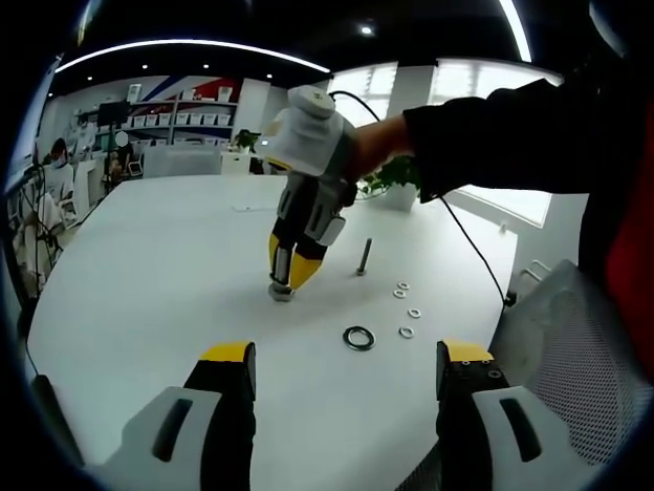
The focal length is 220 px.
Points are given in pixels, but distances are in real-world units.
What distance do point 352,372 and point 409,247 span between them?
40.6cm

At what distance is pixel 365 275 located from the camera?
0.355 m

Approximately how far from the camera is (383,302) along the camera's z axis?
294 mm

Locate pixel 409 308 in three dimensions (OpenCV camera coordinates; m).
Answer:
(0.115, 0.089, 0.288)

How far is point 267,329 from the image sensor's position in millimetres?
212

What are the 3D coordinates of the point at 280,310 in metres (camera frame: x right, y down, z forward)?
(-0.054, 0.074, 0.245)

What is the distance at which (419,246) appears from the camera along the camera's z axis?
0.550 m

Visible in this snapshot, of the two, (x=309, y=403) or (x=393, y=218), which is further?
(x=393, y=218)

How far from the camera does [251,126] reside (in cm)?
437.6

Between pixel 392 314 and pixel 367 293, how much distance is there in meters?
0.051

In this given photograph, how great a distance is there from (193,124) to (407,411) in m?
5.095

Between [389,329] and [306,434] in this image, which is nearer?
[306,434]

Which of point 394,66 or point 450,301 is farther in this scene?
point 394,66

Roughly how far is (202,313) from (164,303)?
0.177 feet

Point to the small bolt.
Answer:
[363, 256]

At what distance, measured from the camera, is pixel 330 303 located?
0.273 meters

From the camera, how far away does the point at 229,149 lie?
2.926m

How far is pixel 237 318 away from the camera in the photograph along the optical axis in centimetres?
21.7
